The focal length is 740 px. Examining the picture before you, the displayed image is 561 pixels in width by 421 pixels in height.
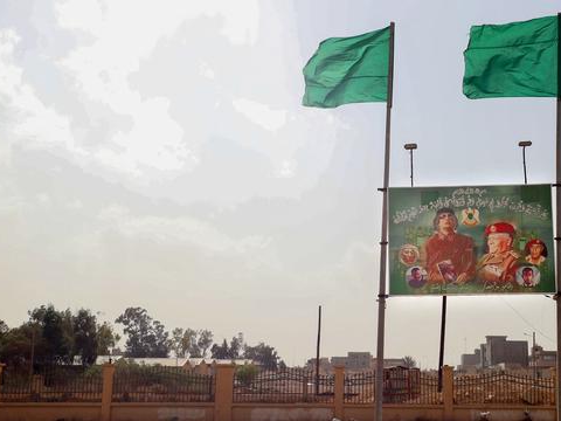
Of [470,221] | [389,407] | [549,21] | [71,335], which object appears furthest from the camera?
[71,335]

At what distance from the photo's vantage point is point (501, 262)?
670 inches

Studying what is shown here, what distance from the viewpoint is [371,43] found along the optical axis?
14499 millimetres

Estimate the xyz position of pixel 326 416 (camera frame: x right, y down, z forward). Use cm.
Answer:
(166, 742, 2644)

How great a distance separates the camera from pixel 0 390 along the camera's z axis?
27.2 m

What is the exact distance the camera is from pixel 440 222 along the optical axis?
58.6 ft

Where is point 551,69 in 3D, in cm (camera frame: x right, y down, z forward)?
(514, -268, 1382)

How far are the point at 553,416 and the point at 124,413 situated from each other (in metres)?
15.4

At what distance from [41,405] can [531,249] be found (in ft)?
61.0

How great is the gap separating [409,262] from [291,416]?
414 inches

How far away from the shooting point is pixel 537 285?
16.8m

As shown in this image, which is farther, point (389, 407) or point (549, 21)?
point (389, 407)

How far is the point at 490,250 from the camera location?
56.1 feet

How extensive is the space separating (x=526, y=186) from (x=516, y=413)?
39.5 ft

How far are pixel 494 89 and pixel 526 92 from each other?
610mm

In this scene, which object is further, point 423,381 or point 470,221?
point 423,381

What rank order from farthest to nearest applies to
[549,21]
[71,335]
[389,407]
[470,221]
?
[71,335] > [389,407] > [470,221] > [549,21]

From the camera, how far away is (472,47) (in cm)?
1400

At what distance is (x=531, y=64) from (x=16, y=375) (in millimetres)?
22197

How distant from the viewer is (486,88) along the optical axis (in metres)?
13.9

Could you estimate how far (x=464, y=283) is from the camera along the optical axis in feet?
56.3

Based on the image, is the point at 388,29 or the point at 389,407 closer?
the point at 388,29

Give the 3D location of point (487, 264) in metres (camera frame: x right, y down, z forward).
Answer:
(4.82, 1.26, 16.96)
